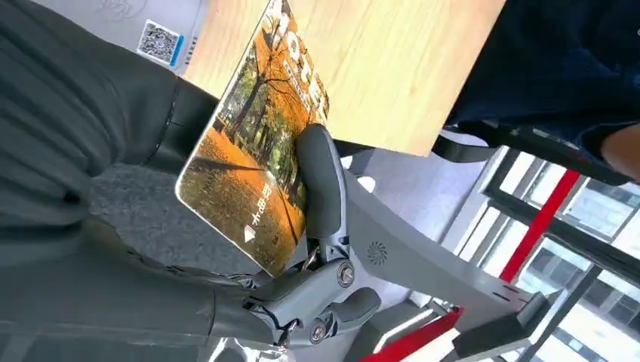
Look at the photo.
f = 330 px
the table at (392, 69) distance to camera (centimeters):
43
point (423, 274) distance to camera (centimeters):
118
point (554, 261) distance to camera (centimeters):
313
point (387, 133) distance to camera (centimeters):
49
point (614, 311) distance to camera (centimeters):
282
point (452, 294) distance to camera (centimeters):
110
